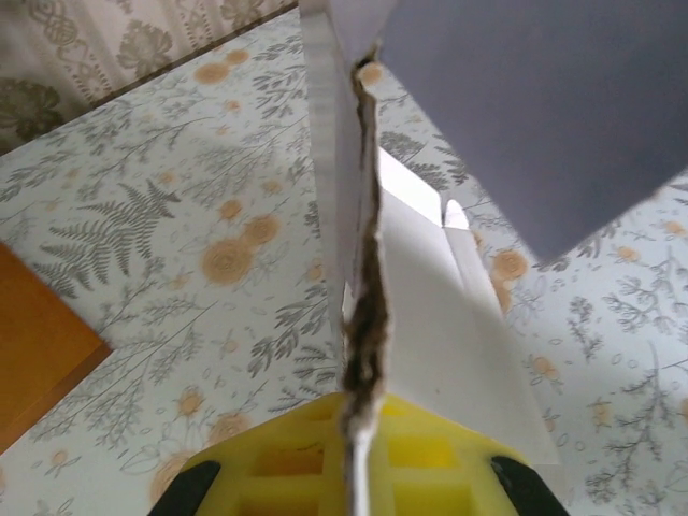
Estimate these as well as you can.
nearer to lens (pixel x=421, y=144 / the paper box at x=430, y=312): paper box at x=430, y=312
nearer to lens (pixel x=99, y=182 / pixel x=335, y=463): pixel x=335, y=463
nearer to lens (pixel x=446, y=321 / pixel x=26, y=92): pixel x=446, y=321
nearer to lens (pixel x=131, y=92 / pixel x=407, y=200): pixel x=407, y=200
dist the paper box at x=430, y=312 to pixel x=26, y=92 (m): 0.463
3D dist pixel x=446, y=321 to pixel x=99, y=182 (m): 0.358
